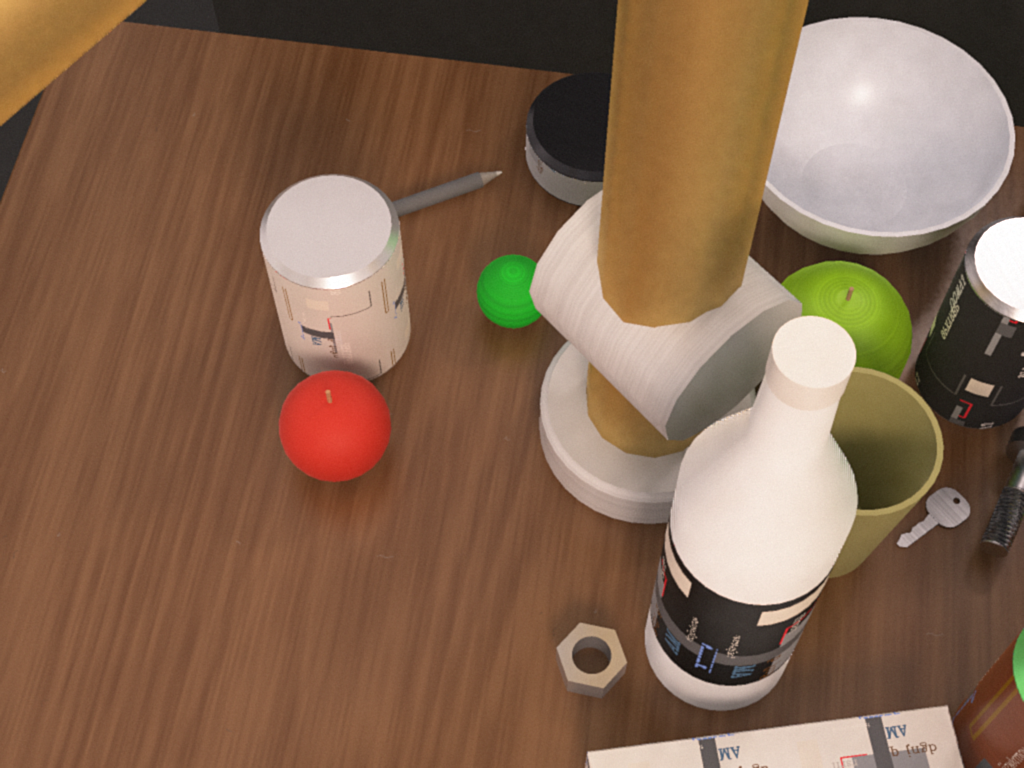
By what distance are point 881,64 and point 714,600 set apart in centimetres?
43.4

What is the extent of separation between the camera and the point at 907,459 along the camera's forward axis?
78.5 centimetres

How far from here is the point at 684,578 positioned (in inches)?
26.84

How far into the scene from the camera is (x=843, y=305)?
32.43 inches

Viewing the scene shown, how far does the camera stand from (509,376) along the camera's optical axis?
35.10 inches

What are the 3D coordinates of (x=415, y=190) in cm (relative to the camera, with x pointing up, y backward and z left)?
(12.1, -95.7, 6.0)

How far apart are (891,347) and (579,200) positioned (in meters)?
0.220

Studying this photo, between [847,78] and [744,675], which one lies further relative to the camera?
[847,78]

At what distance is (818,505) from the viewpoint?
615 mm

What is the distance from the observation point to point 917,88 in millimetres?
956

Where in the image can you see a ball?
(508, 291)

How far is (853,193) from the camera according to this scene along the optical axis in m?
0.951

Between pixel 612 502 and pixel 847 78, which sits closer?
pixel 612 502

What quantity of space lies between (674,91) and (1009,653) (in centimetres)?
31.0

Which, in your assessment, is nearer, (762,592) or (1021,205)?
(762,592)

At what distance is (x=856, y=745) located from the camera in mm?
746

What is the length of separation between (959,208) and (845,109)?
4.12 inches

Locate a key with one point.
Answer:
[938,515]

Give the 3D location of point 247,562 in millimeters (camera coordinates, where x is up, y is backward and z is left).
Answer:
(-97, -834, 144)
